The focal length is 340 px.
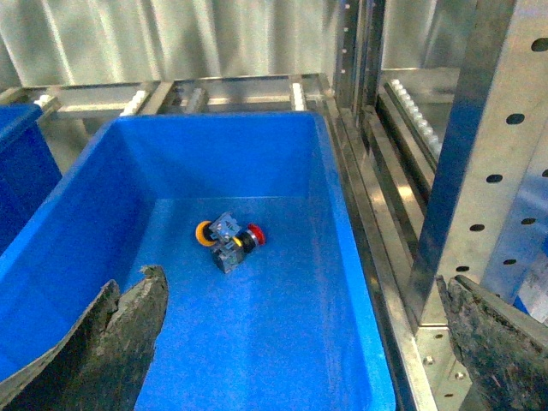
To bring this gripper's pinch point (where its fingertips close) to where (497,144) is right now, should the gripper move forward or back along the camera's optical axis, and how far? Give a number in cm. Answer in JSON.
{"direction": "forward", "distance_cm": 15.6}

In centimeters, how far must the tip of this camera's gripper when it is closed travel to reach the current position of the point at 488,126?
22.7

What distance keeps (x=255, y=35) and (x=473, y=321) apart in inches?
42.80

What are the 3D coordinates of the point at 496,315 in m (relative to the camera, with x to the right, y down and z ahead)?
(0.052, 0.025, 0.080)

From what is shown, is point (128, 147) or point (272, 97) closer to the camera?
point (128, 147)

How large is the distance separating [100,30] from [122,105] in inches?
8.66

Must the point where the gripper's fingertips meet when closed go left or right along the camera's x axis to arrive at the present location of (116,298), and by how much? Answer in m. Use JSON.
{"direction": "left", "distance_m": 0.046}

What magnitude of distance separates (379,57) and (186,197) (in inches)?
24.38

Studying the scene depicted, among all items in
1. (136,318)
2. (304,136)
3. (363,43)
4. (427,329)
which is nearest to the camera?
(136,318)

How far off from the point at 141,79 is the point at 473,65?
1057 mm

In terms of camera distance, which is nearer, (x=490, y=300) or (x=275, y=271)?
(x=490, y=300)

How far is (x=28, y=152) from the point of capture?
54.4 cm

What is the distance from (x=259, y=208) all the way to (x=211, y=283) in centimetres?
17.6

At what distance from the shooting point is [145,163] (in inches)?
23.68

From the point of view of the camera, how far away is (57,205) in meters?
0.400

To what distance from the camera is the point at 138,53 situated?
1041 mm

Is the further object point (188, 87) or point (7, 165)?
point (188, 87)

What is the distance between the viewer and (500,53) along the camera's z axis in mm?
222

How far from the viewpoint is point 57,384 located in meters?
0.060

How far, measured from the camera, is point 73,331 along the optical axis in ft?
0.236

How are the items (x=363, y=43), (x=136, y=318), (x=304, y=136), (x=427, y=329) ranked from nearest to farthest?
(x=136, y=318), (x=427, y=329), (x=304, y=136), (x=363, y=43)

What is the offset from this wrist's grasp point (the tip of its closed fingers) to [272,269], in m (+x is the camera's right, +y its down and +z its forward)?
(-0.010, 0.068, 0.416)

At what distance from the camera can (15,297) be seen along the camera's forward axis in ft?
1.073

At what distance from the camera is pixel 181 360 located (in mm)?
415

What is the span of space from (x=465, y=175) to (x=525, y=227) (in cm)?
9.1

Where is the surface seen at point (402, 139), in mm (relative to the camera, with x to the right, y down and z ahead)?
(298, -163, 795)

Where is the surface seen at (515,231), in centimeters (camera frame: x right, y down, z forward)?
(21.9, 2.0, 30.8)
